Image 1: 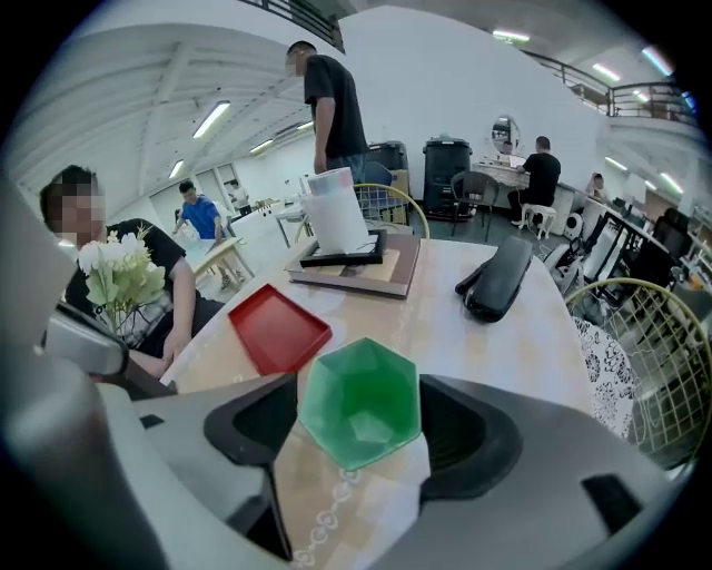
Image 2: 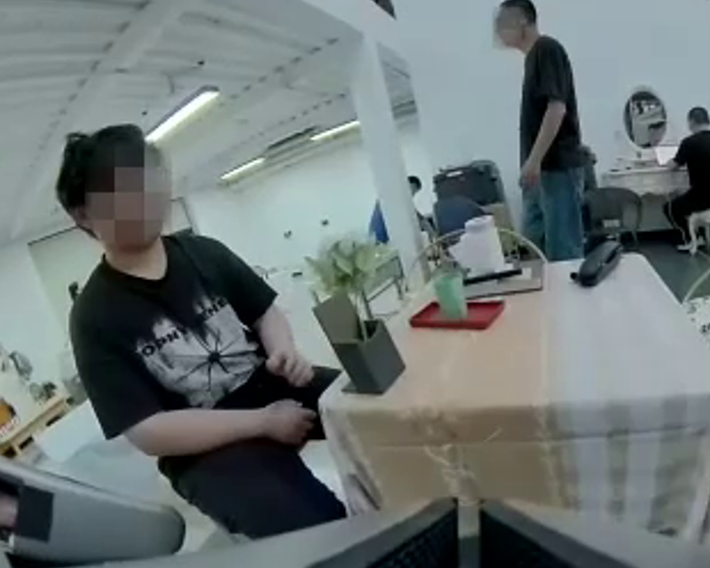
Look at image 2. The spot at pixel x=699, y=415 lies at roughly 9.7 in from the camera.
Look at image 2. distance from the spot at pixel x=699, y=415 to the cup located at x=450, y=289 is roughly 19.1 in
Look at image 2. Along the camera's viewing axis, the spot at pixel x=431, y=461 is 18.7 in out.
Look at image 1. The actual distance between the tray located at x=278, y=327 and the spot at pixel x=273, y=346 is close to 1.3 in.
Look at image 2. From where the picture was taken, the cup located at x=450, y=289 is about 26.2 in away.
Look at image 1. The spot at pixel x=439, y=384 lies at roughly 2.6 in from the camera.
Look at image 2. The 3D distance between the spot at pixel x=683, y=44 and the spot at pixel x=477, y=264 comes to 143.4 in.
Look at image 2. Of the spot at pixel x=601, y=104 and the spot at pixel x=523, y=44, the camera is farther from the spot at pixel x=601, y=104.
